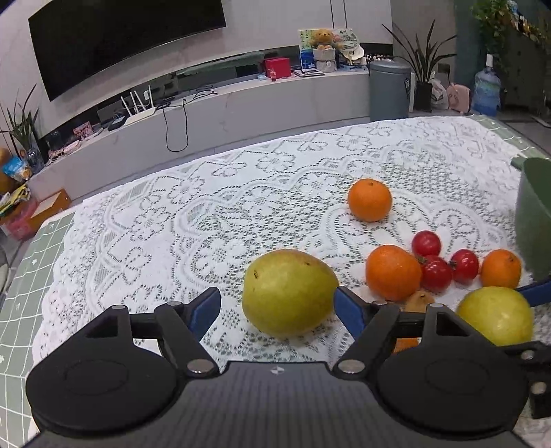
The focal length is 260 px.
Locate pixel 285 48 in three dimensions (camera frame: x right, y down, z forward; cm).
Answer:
(5.5, -116.9, 134.6)

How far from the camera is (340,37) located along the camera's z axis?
4.182ft

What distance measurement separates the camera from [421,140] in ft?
1.258

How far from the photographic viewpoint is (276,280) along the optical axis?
0.158 meters

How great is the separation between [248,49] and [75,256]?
1.517 metres

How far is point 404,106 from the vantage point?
4.060ft

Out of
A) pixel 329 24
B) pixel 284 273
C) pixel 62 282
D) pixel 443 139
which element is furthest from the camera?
pixel 329 24

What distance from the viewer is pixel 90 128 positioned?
4.234ft

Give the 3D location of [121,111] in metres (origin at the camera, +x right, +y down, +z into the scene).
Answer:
(-0.976, -0.750, 1.271)

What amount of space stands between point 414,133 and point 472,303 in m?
0.375

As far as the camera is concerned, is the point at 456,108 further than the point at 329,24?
Yes

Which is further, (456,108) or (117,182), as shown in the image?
(456,108)

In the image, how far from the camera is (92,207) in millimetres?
377

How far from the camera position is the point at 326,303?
0.162 meters

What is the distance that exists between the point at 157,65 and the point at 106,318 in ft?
5.404

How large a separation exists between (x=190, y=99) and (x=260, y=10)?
0.704 meters

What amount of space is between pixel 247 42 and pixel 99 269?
1542 mm

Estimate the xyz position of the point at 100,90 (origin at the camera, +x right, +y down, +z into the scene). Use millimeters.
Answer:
(-1114, -883, 1152)

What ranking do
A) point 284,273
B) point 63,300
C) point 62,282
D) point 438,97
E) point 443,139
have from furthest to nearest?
point 438,97 > point 443,139 > point 62,282 > point 63,300 > point 284,273

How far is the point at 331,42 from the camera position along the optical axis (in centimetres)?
128.1

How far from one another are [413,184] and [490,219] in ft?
0.371

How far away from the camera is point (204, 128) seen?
1315 millimetres
